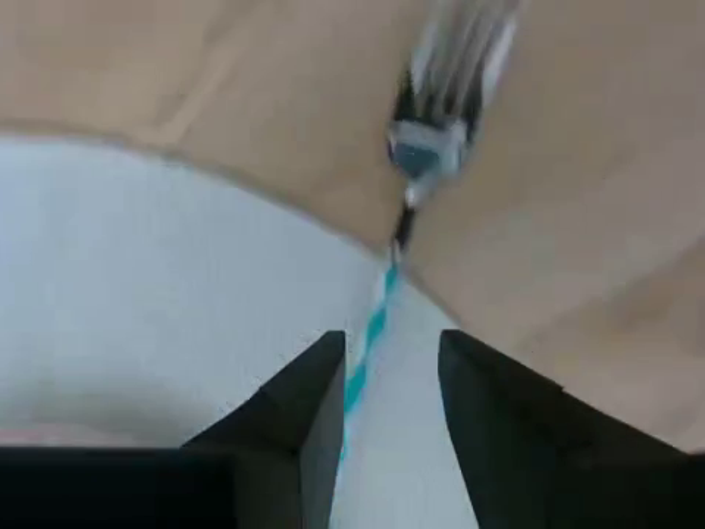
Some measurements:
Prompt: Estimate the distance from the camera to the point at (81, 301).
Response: It's 157 millimeters away.

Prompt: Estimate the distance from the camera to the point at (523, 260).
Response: It's 153 millimeters away.

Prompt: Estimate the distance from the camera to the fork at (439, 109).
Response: It's 131 millimeters away.

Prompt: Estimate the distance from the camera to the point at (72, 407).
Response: It's 175 millimeters away.

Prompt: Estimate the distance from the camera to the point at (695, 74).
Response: It's 130 millimeters away.

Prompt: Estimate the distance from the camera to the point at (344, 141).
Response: It's 136 millimeters away.

